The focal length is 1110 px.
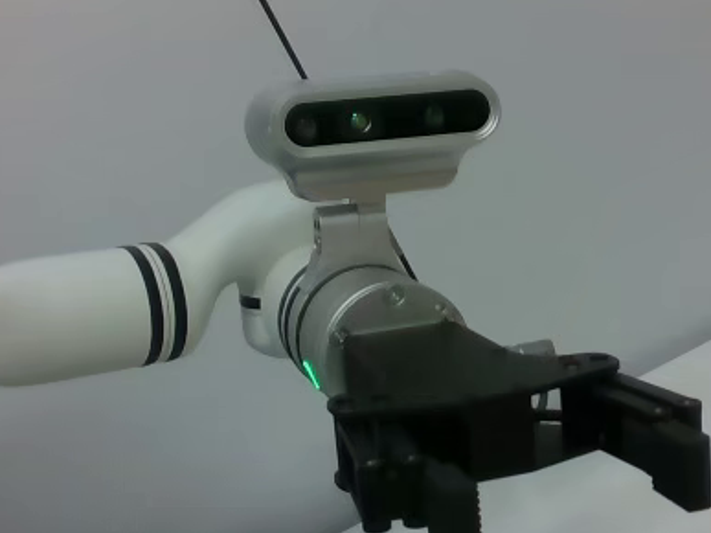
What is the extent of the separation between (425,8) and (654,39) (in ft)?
0.53

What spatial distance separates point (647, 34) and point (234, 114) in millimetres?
291

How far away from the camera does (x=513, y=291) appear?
81.6 cm

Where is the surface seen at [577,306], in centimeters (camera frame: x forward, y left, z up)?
(82.3, -16.6, -2.9)

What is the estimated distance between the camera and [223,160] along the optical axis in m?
0.77

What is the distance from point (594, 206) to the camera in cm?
80.4

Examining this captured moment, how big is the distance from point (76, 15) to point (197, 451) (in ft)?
1.03

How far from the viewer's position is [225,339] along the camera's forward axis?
2.603 feet

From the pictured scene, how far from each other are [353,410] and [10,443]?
498 millimetres

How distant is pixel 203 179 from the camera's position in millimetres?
772

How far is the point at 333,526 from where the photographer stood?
83.9 centimetres

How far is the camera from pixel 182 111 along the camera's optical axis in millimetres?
758

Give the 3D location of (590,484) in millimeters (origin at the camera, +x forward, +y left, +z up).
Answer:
(719, -154, -143)

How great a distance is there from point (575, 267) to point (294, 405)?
23.0 centimetres

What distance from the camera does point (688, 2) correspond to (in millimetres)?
771

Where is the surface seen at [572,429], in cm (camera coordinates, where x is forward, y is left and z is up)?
(39.9, -7.9, -5.9)

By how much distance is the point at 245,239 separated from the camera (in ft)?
1.78

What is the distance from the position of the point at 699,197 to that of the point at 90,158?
43.1 cm
